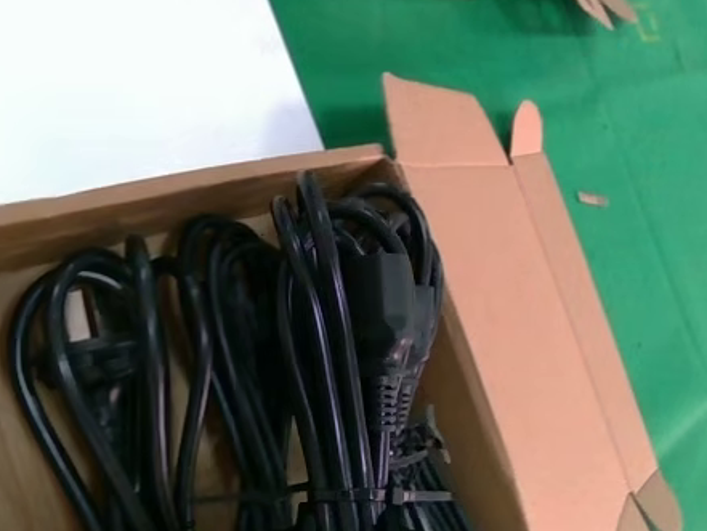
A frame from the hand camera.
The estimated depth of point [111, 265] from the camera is 22.5 centimeters.
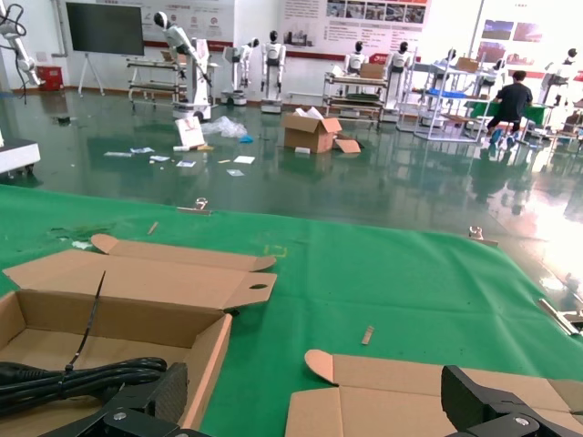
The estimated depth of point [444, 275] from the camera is 58.8 centimeters.
